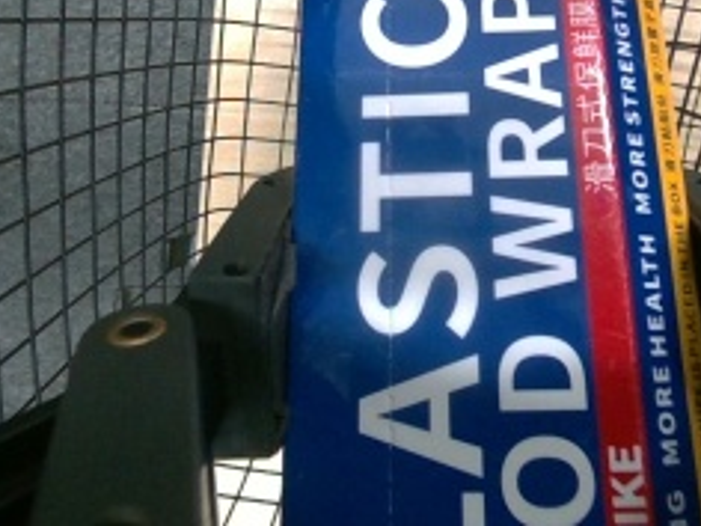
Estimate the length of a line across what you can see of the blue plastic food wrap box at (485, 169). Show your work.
Real size ≈ 4.6 cm
Opposite edges: (295, 169), (681, 169)
Size in the image = 681 − 295 = 386 px
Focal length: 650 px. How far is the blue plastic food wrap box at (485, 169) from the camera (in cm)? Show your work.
Depth = focal length × real size / size in the image = 650 × 4.6 / 386 = 7.7 cm
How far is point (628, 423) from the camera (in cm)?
7.0
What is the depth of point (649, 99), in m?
0.079
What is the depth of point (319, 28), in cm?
8.2
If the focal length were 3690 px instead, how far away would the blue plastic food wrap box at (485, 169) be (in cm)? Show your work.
Depth = focal length × real size / size in the image = 3690 × 4.6 / 386 = 44.0 cm
